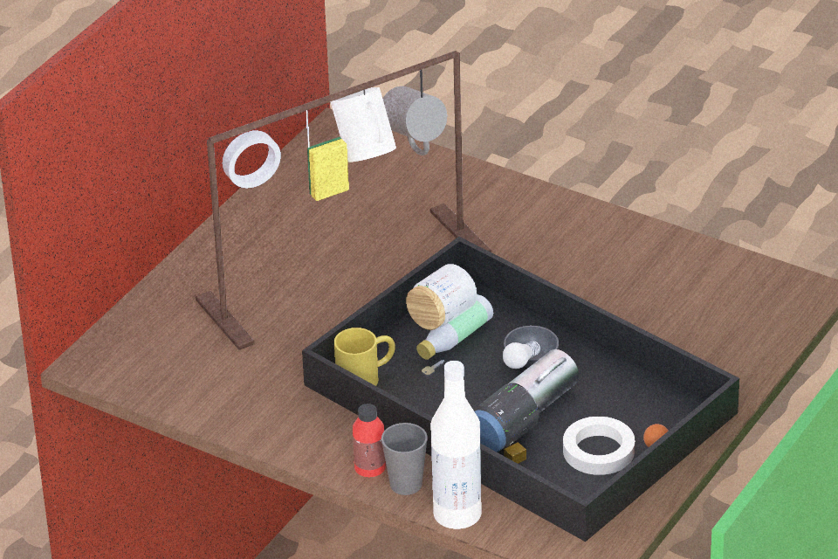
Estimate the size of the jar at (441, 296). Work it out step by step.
True size ≈ 11.7 cm
Opposite edges: (412, 316), (470, 277)
Apparent size = √((470 - 412)² + (316 - 277)²) = 70 px
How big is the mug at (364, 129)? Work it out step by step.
True size ≈ 11.0 cm
Opposite edges: (354, 94), (372, 157)
Apparent size = √((372 - 354)² + (157 - 94)²) = 66 px
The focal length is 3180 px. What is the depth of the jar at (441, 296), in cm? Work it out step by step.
Distance = focal length × true size / apparent size = 3180 × 11.7 / 70 = 531.5 cm
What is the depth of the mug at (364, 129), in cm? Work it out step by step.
Distance = focal length × true size / apparent size = 3180 × 11.0 / 66 = 530.0 cm
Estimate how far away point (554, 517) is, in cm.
500.7
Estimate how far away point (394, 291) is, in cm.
537.9
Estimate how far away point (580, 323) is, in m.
5.362
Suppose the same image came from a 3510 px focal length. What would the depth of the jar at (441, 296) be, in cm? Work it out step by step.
Distance = focal length × true size / apparent size = 3510 × 11.7 / 70 = 586.7 cm
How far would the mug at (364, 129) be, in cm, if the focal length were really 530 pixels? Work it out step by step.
Distance = focal length × true size / apparent size = 530 × 11.0 / 66 = 88.3 cm
